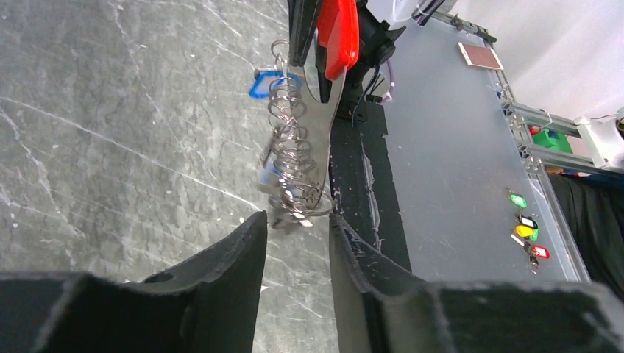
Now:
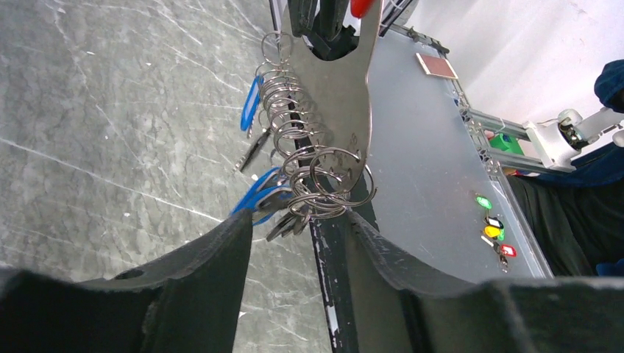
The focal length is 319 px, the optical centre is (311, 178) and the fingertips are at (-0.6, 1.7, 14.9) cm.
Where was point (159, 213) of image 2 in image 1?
[196, 193]
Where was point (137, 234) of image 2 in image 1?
[176, 210]
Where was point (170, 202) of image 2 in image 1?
[206, 183]
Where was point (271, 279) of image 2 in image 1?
[293, 259]
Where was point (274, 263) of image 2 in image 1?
[297, 245]
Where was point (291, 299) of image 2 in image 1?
[310, 279]
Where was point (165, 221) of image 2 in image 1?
[200, 200]
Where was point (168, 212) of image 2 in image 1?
[204, 192]
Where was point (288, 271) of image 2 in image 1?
[309, 253]
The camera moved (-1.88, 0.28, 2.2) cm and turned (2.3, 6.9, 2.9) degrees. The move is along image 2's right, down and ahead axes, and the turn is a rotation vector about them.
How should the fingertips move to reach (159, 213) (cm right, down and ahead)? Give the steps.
In image 1: (196, 193)
Lens distortion: small
Without the rotation = (196, 193) rotated by (-2.3, -6.9, -2.9) degrees = (151, 214)
Shift in x = 151 - 159 = -8 px, too small to triangulate
Depth ≈ 35.6 cm
Right of the camera ≈ -17.1 cm
Down from the camera ≈ 4.0 cm
From the fingertips = (right, down, depth) - fingertips = (-17.1, 4.0, 35.6) - (-0.6, 1.7, 14.9) = (-16.5, 2.3, 20.7) cm
If I closed now, would that point be between the fingertips? no
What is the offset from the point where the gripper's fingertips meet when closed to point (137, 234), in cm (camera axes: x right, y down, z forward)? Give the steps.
In image 1: (176, 210)
Lens distortion: small
Without the rotation = (176, 210) rotated by (-2.3, -6.9, -2.9) degrees = (129, 234)
Shift in x = 129 - 137 = -8 px, too small to triangulate
Depth ≈ 33.6 cm
Right of the camera ≈ -18.5 cm
Down from the camera ≈ 6.0 cm
From the fingertips = (right, down, depth) - fingertips = (-18.5, 6.0, 33.6) - (-0.6, 1.7, 14.9) = (-17.9, 4.3, 18.7) cm
If I closed now, would that point be between the fingertips? no
